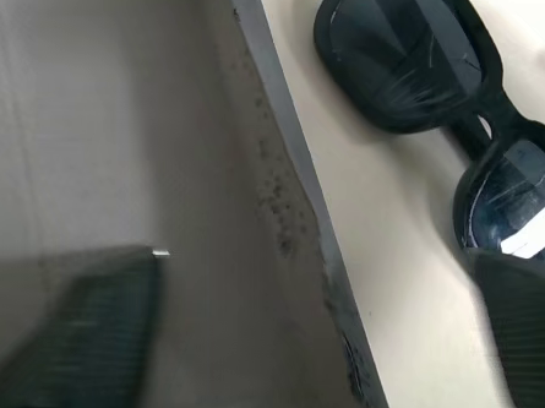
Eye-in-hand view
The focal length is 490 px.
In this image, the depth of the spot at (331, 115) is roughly 0.158 m.
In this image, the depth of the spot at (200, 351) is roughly 0.098 m.
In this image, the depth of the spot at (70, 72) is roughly 0.112 m.
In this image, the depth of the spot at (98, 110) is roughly 0.112 m.
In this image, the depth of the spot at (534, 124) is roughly 0.169 m.
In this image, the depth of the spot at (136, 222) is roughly 0.105 m.
